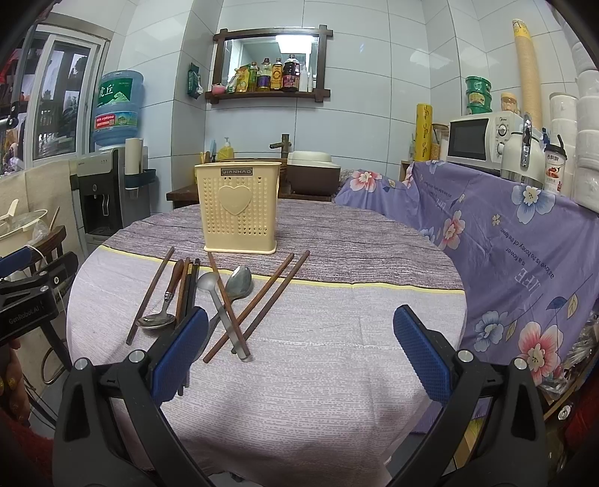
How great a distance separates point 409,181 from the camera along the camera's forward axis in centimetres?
112.0

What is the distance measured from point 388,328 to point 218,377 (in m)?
0.183

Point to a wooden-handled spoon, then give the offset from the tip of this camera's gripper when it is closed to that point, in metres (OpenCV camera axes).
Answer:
(174, 278), offset (-0.182, 0.017, 0.163)

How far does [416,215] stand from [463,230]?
344mm

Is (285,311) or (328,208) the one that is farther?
(328,208)

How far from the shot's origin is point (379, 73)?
1.123m

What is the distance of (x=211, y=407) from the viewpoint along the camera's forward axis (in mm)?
134

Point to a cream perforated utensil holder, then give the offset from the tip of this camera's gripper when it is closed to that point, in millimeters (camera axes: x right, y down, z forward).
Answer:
(240, 210), offset (-100, -89, 240)

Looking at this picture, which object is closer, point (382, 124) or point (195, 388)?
point (195, 388)

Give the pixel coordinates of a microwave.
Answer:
(479, 137)

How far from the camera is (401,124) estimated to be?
1.245 m

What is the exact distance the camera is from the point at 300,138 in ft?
4.306

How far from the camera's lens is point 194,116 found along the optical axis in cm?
111.9

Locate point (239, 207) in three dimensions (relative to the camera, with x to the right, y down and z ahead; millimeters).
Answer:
(-99, -57, 367)

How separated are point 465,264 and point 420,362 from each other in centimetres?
73.3

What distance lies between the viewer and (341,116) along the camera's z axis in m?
1.252

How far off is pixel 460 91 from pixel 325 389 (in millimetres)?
1434

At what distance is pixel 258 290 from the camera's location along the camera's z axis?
29.8cm

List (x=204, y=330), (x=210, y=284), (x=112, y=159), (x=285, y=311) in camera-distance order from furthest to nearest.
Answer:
(x=112, y=159)
(x=210, y=284)
(x=285, y=311)
(x=204, y=330)

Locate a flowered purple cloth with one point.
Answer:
[524, 240]

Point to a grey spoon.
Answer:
(240, 283)

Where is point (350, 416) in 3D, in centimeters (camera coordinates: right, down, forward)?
(3.8, 13.2, 13.5)

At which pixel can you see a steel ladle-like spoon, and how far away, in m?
[221, 304], 0.263 m
